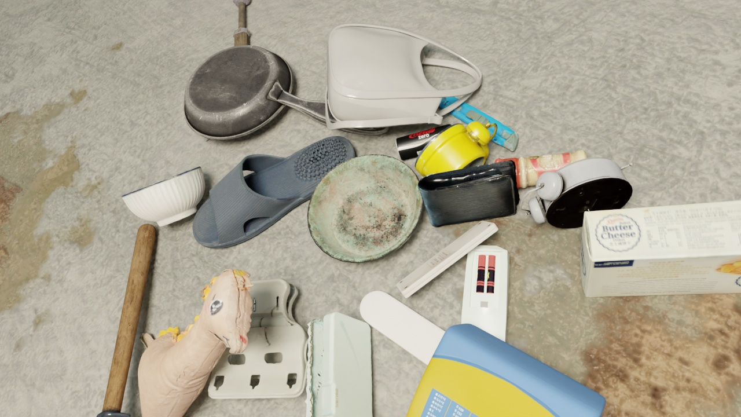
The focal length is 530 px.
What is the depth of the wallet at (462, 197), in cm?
64.2
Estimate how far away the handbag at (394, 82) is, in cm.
75.0
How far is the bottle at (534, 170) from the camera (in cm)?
65.6
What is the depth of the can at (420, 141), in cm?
73.1
